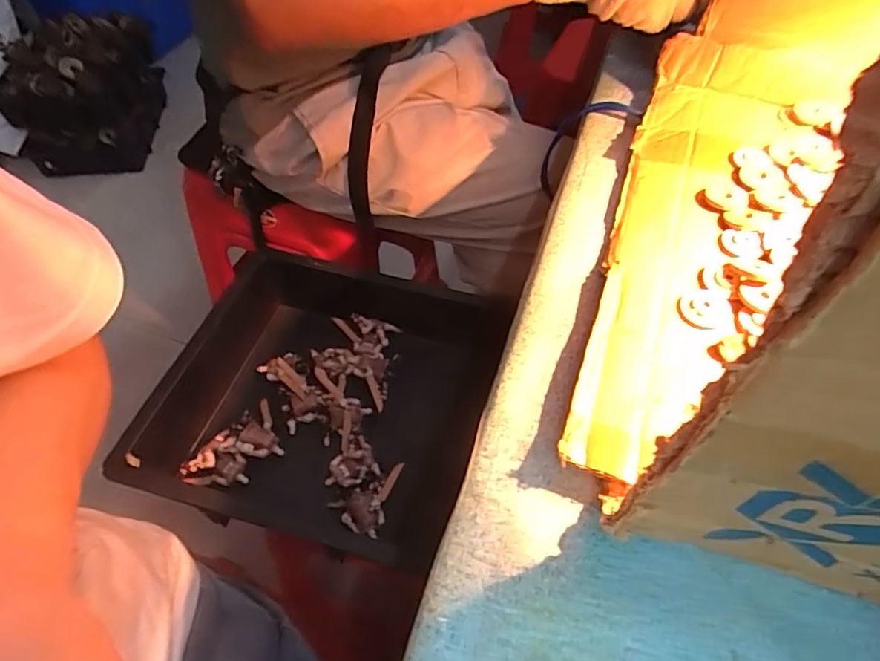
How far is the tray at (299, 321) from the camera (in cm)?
60.8
